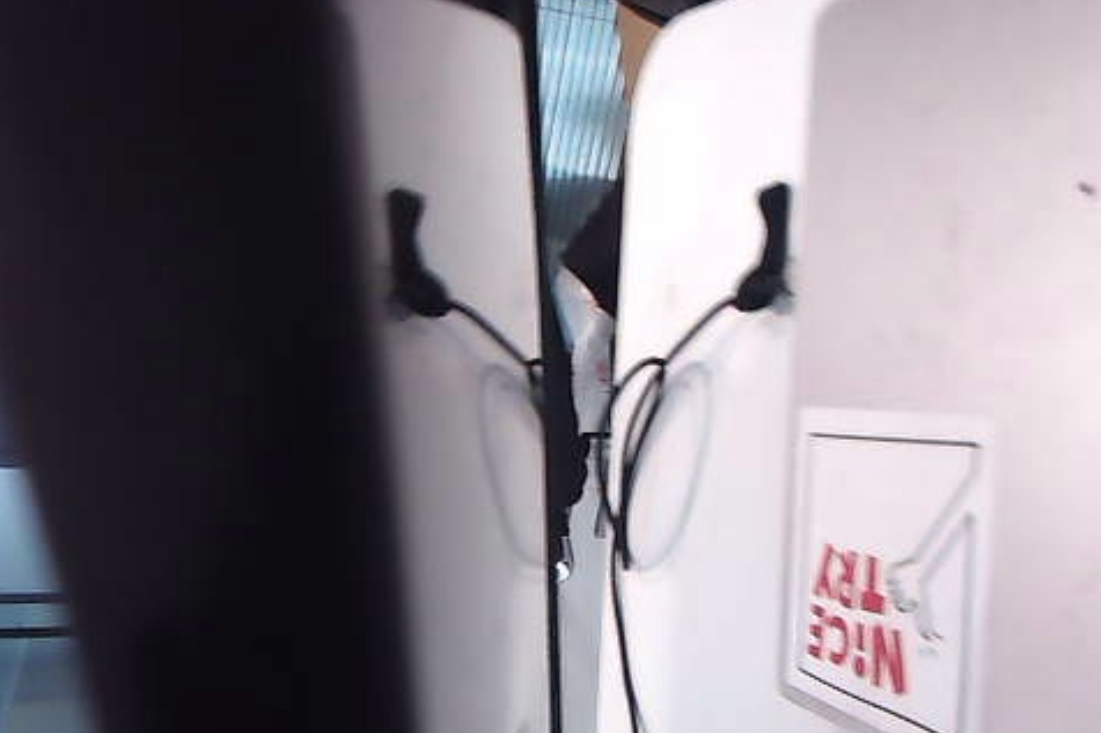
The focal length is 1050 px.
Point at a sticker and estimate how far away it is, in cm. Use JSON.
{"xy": [889, 560], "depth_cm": 29.6}
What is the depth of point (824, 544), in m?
0.327
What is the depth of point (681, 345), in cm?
47.4
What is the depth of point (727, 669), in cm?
42.2
